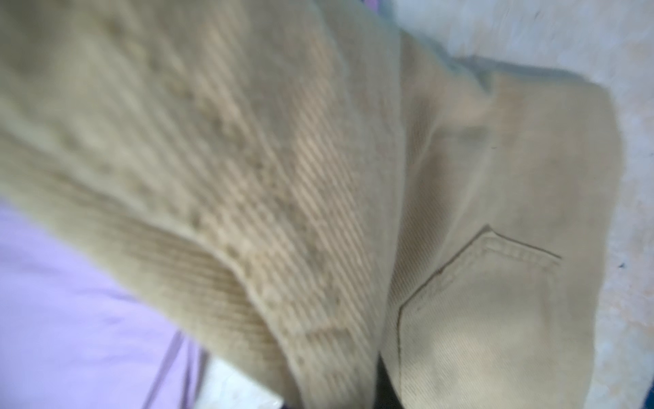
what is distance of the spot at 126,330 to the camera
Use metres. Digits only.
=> 0.137
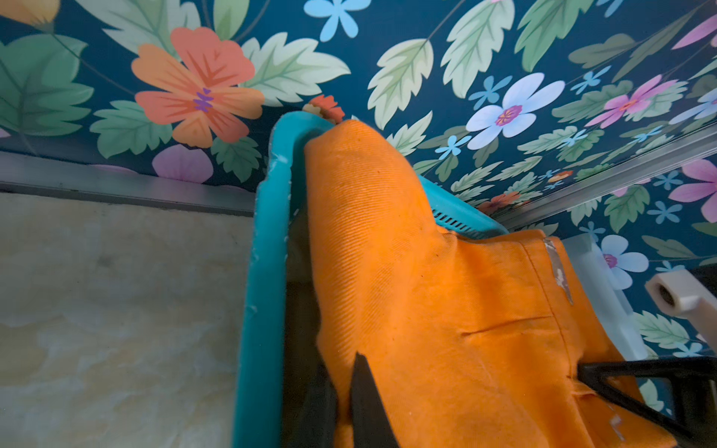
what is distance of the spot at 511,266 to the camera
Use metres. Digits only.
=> 0.253
